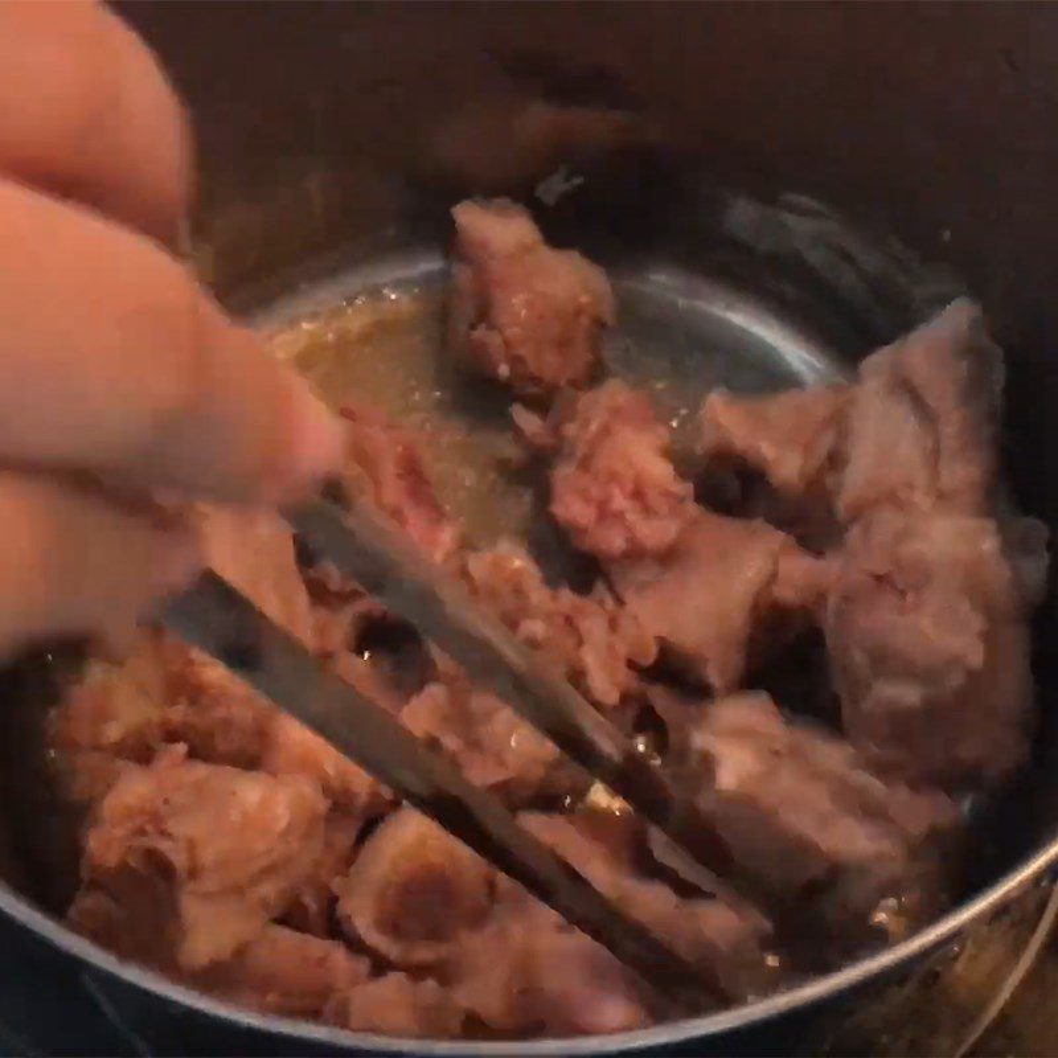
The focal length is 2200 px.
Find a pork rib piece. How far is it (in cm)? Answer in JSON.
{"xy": [931, 648], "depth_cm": 41.0}
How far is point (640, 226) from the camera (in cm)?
51.8
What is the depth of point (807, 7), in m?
0.466
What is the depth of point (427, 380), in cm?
50.5
